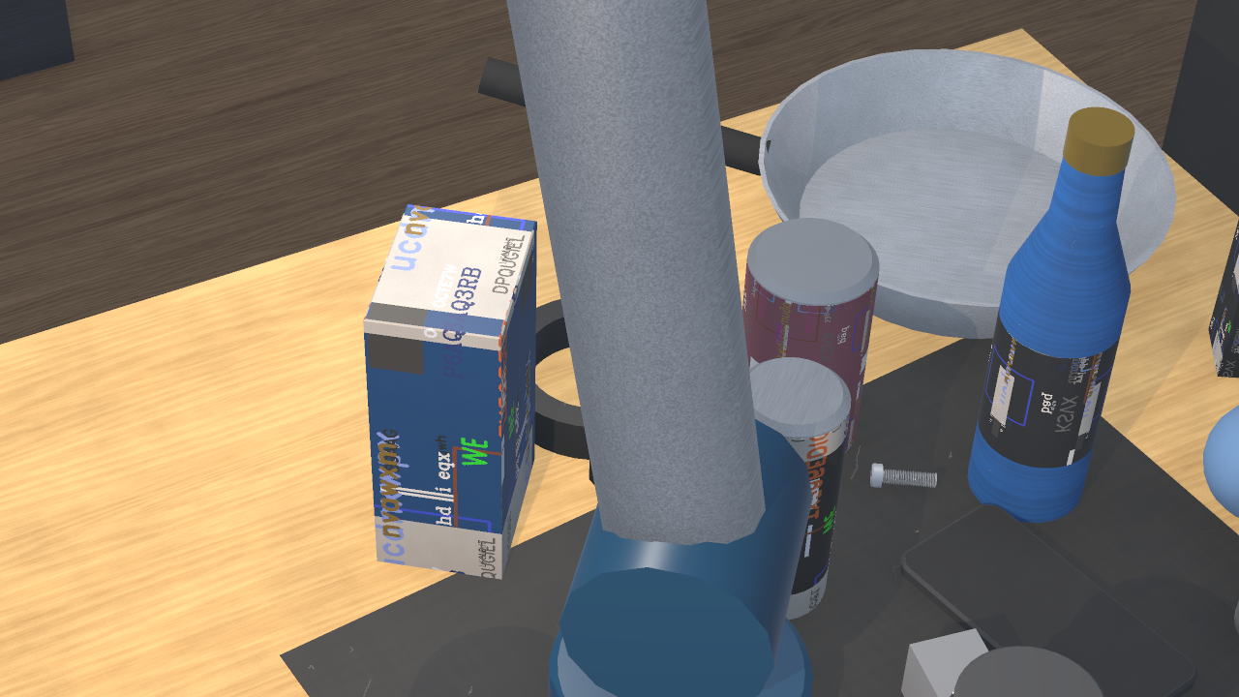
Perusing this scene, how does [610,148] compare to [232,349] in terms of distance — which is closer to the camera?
[610,148]

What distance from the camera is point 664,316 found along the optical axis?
872 mm

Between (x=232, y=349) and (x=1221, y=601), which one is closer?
(x=1221, y=601)

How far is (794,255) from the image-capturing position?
1.139 m

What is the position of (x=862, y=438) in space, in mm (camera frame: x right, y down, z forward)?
(130, 48, 1219)

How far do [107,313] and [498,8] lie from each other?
1.547 metres

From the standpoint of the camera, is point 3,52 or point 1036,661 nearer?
point 1036,661

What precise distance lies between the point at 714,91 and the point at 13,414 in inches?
20.91

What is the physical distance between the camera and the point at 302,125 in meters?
2.580

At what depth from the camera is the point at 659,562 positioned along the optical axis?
0.942m

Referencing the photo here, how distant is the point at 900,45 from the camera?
8.971 feet

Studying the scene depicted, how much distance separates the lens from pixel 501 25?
2.737m

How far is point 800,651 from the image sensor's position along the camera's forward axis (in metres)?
1.064

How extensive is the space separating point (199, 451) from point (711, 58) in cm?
47.2

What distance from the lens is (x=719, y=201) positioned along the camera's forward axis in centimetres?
86.2

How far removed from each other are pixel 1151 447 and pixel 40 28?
1.721 m

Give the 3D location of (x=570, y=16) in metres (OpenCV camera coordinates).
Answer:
(-0.017, -0.114, 0.786)
